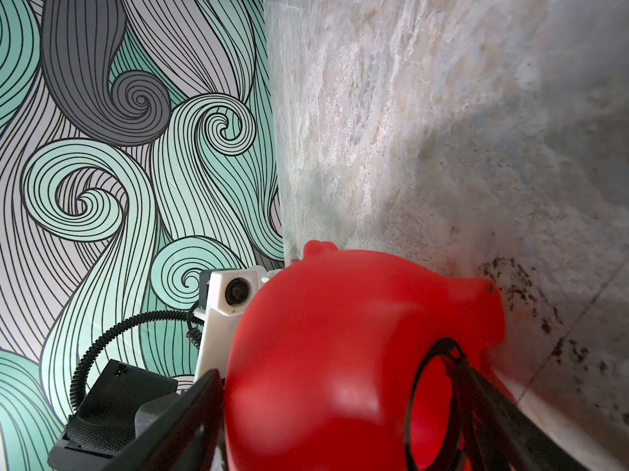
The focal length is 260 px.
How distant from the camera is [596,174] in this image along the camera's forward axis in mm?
69

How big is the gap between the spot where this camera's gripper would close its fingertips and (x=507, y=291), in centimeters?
7.2

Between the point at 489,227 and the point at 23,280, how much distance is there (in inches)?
27.61

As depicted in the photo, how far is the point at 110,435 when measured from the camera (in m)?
0.213

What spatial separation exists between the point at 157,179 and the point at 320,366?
1.873 feet

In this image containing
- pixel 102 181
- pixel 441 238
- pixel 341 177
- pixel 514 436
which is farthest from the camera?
pixel 102 181

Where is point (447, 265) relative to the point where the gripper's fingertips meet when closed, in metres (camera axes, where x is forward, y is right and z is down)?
(0.028, 0.056, -0.036)

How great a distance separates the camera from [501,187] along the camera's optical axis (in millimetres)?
95

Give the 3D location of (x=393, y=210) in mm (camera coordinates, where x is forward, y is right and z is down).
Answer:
(159, 49, -14)

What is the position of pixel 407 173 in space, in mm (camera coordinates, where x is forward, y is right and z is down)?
(145, 53, -33)

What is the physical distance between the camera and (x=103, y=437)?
212mm

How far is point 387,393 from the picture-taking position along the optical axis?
70 millimetres

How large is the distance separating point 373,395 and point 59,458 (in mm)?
278

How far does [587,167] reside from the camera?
2.79 inches

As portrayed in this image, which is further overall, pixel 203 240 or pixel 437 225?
pixel 203 240

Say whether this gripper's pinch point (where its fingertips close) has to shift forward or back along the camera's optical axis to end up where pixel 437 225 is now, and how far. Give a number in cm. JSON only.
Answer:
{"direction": "forward", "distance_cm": 3.1}

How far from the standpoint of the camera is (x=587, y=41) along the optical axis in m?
0.069

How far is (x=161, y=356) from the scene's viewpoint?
23.09 inches

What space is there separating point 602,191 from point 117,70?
0.666 metres

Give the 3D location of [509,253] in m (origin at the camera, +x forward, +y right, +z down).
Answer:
(0.094, 0.074, 0.006)

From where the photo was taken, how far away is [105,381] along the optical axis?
8.72 inches

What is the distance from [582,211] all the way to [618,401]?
5.1 centimetres

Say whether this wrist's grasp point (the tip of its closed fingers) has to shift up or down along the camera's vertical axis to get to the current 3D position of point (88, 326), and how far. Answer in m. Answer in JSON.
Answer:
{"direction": "down", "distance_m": 0.112}

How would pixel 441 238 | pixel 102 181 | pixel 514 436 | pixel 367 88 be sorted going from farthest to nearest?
pixel 102 181 > pixel 367 88 > pixel 441 238 > pixel 514 436

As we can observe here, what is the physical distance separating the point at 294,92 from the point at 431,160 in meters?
0.277

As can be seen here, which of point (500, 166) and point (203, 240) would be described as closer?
point (500, 166)

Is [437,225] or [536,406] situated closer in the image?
[536,406]
